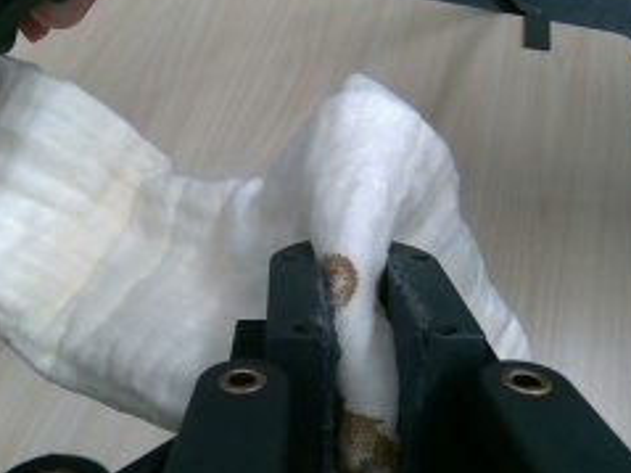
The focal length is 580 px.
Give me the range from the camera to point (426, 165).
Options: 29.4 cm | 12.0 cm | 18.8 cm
12.0 cm
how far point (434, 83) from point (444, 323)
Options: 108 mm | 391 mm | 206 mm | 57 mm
391 mm
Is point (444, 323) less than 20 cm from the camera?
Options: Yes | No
Yes
